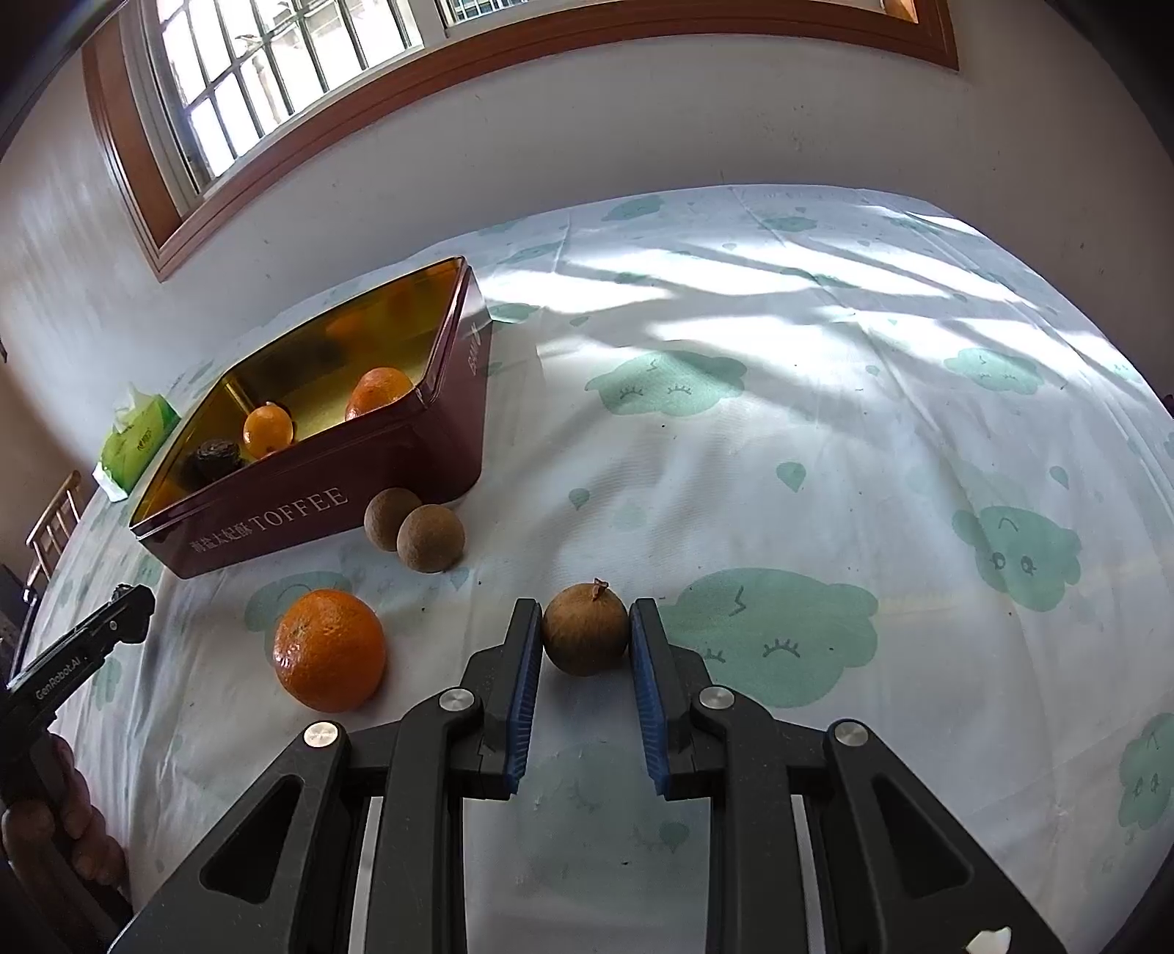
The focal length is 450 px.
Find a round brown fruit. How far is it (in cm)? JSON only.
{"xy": [585, 636], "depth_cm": 11.0}
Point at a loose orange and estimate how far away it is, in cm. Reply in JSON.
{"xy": [329, 649], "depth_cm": 11.5}
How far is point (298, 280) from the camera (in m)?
0.632
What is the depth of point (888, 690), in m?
0.095
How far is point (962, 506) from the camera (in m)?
0.120
